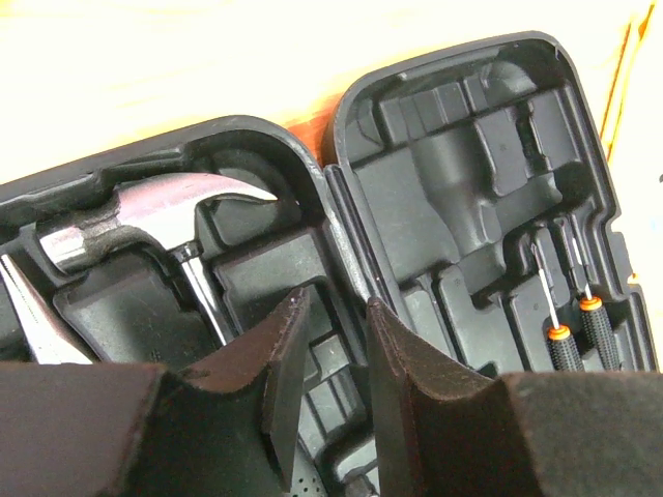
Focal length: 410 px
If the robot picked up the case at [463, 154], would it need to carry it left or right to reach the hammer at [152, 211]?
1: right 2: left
2
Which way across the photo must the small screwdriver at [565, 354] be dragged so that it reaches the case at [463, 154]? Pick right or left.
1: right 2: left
2
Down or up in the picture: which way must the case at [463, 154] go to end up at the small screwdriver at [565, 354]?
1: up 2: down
2
